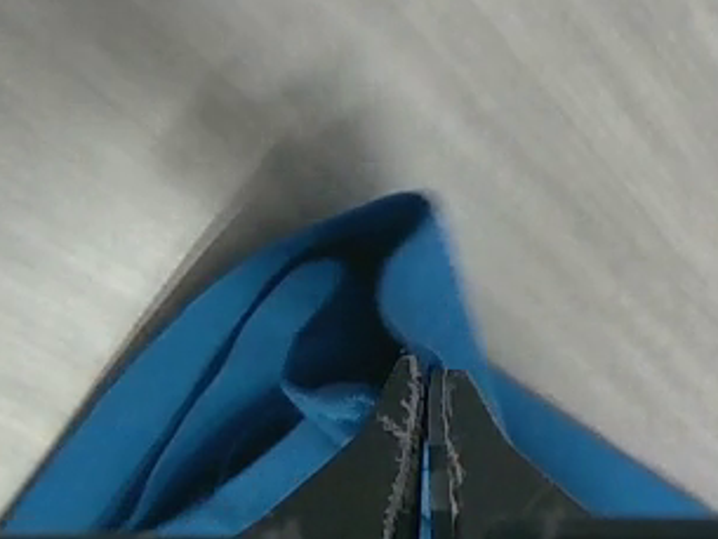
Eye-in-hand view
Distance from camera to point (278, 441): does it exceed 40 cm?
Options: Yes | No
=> No
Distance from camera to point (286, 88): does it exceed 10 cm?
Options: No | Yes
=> Yes
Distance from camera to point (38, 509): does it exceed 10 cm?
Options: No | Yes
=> Yes
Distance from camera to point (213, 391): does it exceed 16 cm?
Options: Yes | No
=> Yes
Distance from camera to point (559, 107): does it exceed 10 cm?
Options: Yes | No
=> Yes
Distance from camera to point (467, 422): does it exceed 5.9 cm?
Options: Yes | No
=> Yes
